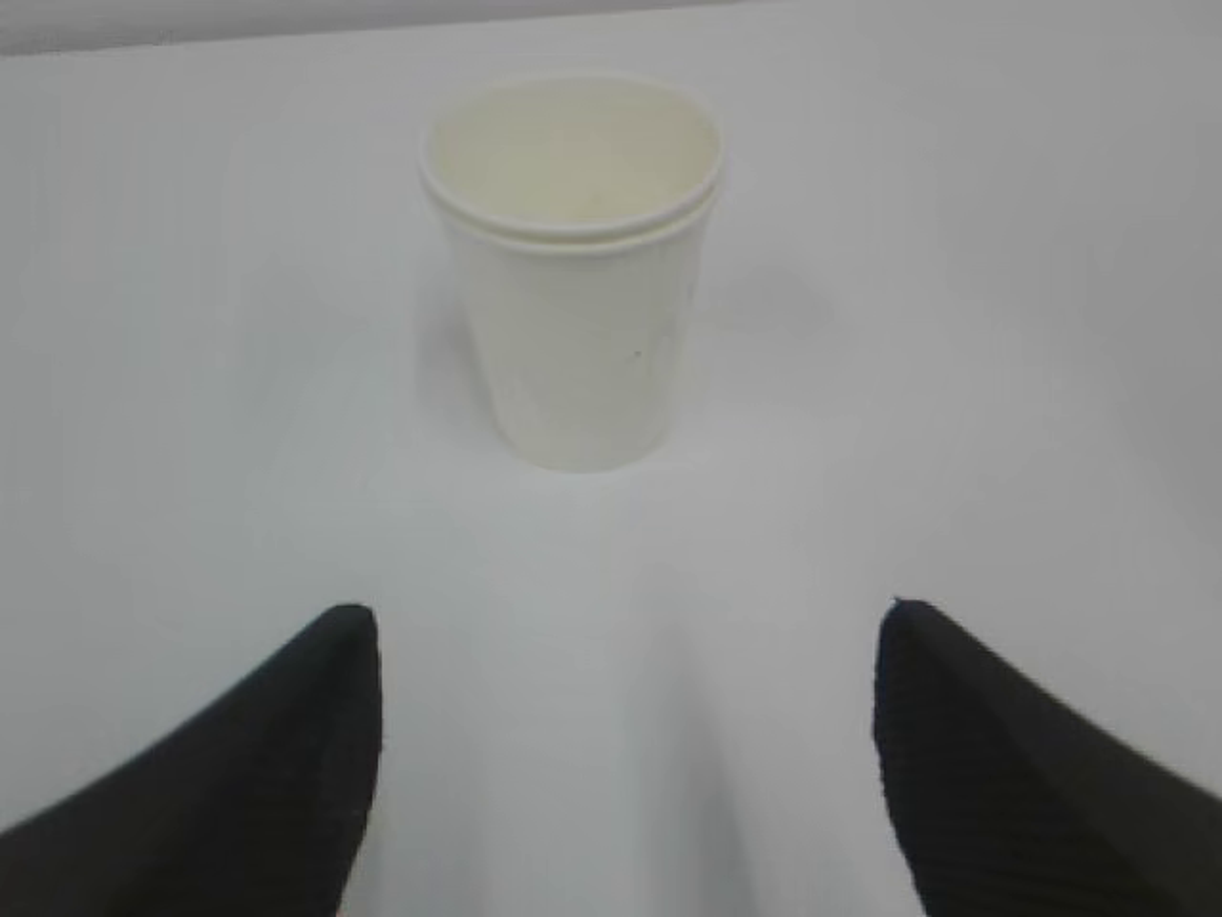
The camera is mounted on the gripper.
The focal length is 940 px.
Operator: Report the longest visible dimension of the cup. (Unit: inches) Tell me briefly.
Robot: It's about 4.1 in long.
Operator: is the cup thinner than 1 in across
Yes or no?
Robot: no
